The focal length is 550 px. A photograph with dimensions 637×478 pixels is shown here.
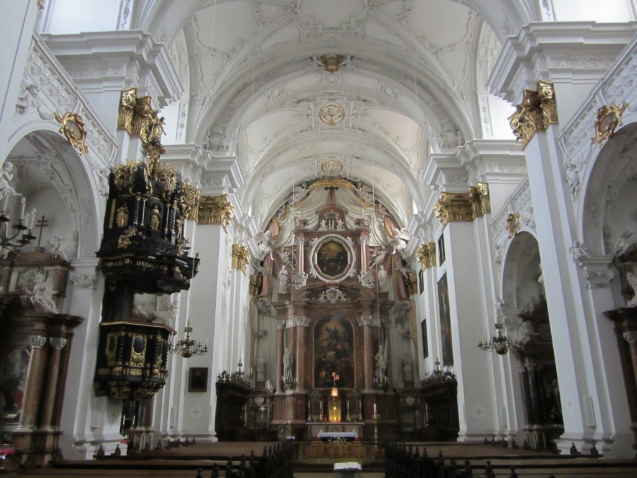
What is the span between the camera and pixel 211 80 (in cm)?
1599

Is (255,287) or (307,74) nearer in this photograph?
(307,74)

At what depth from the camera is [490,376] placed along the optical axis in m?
14.5

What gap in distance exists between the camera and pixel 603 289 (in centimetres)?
876

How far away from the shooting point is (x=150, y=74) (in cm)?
1062

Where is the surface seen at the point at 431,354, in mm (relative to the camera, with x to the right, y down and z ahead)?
(3996, 4084, 19609)

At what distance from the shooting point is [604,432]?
8.13m

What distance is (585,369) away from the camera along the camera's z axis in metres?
8.64

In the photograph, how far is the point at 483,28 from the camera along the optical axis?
14984 millimetres

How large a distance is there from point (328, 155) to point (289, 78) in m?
6.82

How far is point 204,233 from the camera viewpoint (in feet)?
52.1

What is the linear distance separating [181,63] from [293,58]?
11.4ft

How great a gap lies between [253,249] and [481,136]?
11.4 meters

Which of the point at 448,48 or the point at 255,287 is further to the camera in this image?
the point at 255,287

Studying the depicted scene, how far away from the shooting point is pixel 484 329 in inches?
583

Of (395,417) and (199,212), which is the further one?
(395,417)

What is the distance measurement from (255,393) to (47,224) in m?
14.3

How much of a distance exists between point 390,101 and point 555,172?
929cm

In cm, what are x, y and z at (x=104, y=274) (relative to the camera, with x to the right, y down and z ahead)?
(-351, 58, 908)

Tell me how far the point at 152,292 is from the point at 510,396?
8.75 m

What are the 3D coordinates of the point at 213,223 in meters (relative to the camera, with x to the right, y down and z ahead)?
(-3.04, -0.46, 15.98)

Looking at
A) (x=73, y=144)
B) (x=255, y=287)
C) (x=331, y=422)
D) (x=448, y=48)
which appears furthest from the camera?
(x=255, y=287)

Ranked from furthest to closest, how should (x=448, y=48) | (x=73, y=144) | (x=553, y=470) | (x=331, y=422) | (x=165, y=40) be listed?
1. (x=331, y=422)
2. (x=448, y=48)
3. (x=165, y=40)
4. (x=73, y=144)
5. (x=553, y=470)
